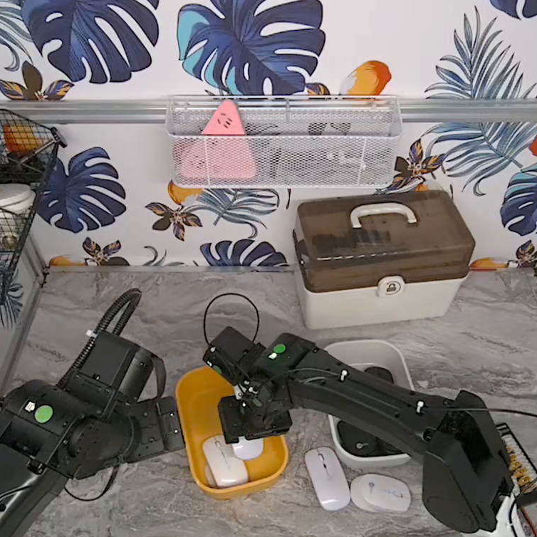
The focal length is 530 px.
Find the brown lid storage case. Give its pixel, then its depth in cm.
(402, 254), 96.8 cm
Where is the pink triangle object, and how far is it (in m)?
(223, 154), 0.887 m
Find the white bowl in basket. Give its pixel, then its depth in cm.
(18, 199), 83.7 cm
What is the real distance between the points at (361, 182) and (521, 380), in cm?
50.6
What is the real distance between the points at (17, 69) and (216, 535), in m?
0.850
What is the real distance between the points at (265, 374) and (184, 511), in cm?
37.4
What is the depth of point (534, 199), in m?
1.120
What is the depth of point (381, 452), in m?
0.915
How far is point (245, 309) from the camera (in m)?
1.169
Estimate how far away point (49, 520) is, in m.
0.870
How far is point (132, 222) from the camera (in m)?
1.173
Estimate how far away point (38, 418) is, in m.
0.455
